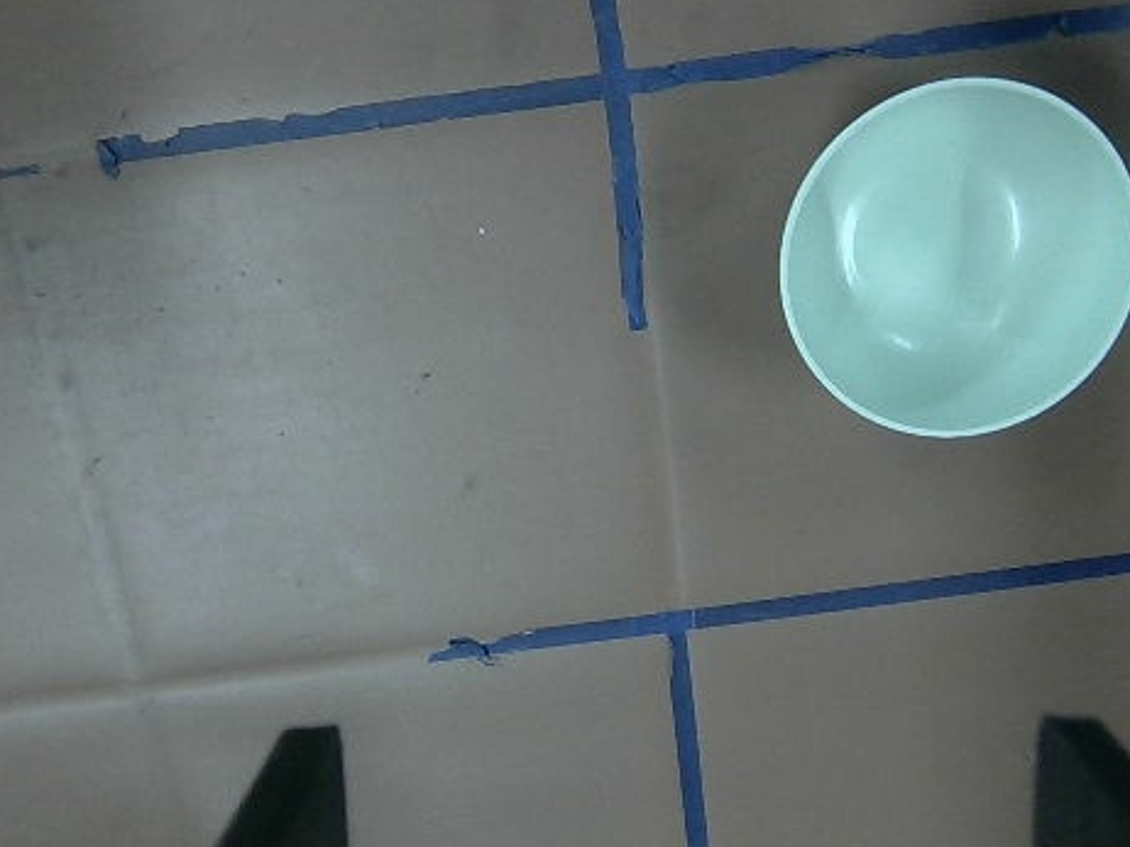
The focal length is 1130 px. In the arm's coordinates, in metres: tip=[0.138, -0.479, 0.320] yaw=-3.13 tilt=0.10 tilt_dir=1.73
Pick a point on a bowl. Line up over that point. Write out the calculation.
Bowl: at (962, 253)
Where the gripper would land: (618, 328)
Offset right in the picture ~ 0.142 m
Offset up in the picture ~ 0.030 m
Picture right, in the arm's axes = (cos(yaw), sin(yaw)) = (cos(-3.13), sin(-3.13)) = (-1.000, -0.012)
Picture up, in the arm's axes = (-sin(yaw), cos(yaw)) = (0.012, -1.000)
Move = offset right * picture right + offset up * picture up = 0.142 * (-1.000, -0.012) + 0.030 * (0.012, -1.000) = (-0.142, -0.032) m
Goal = tip + move = (0.138, -0.479) + (-0.142, -0.032) = (-0.004, -0.511) m
Length of the move = sqrt((-0.142)**2 + (-0.032)**2) = 0.146 m
Lined up to begin with (within 0.02 m)? 0.146 >= 0.02, so no
